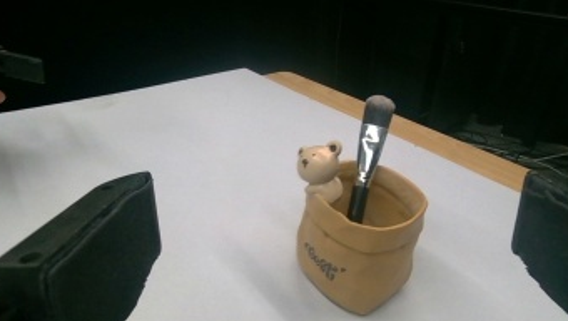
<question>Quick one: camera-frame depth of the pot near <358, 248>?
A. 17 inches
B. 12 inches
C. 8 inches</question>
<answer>C</answer>
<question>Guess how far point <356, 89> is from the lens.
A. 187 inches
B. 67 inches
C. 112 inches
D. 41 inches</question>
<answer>B</answer>
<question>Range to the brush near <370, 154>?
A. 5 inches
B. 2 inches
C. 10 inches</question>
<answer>C</answer>
